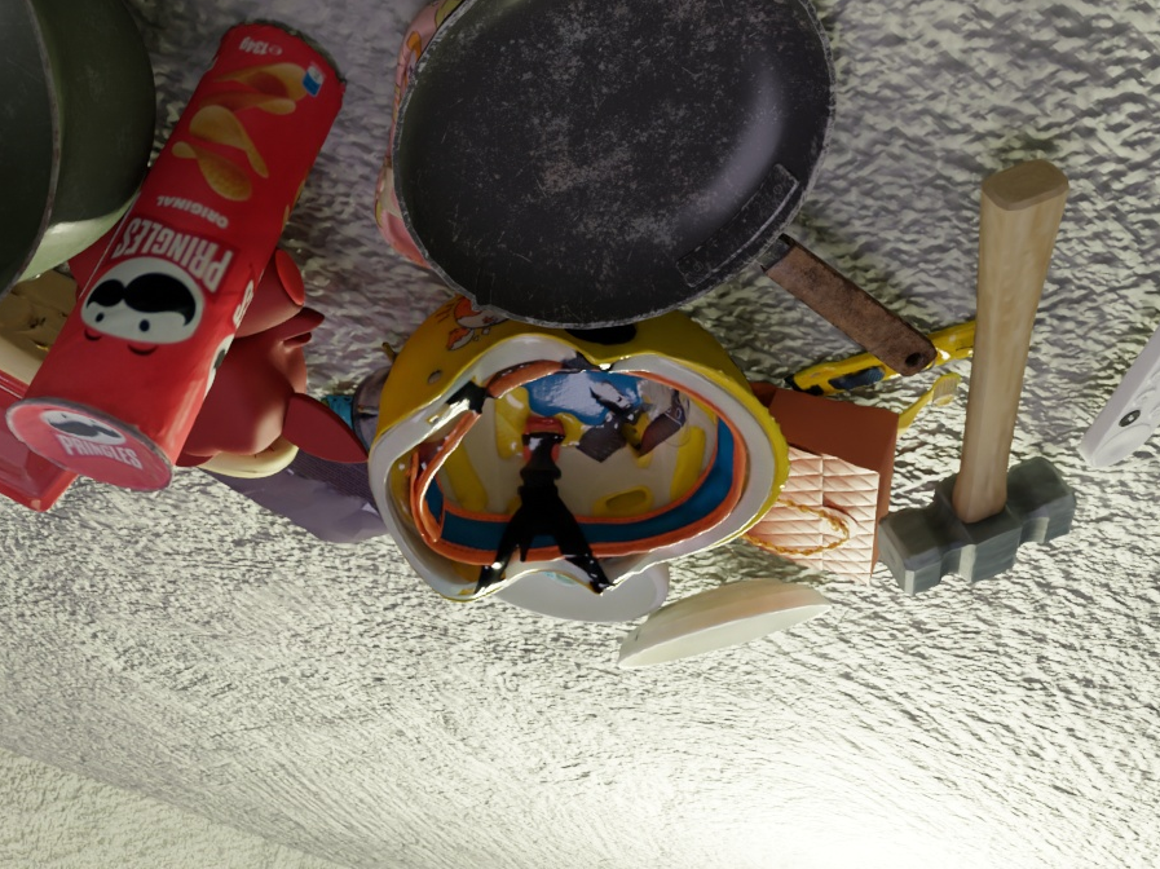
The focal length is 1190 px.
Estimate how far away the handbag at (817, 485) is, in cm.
79.8
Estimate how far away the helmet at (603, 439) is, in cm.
71.5
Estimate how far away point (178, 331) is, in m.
0.640
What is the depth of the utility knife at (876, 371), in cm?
70.2
